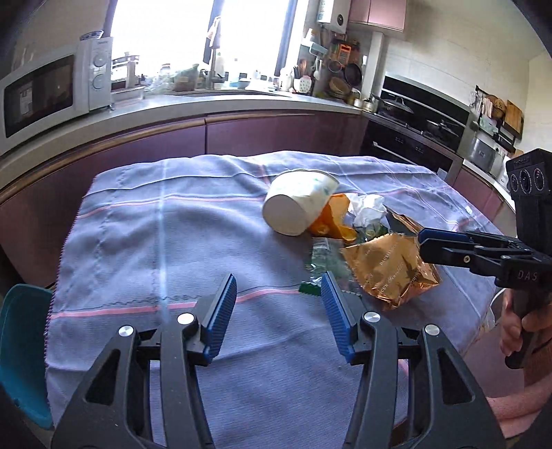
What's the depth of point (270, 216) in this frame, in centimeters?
approx. 23.9 centimeters
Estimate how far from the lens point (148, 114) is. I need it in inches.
approx. 16.5 inches
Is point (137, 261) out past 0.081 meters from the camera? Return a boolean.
true
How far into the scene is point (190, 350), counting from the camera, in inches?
approx. 2.5 inches
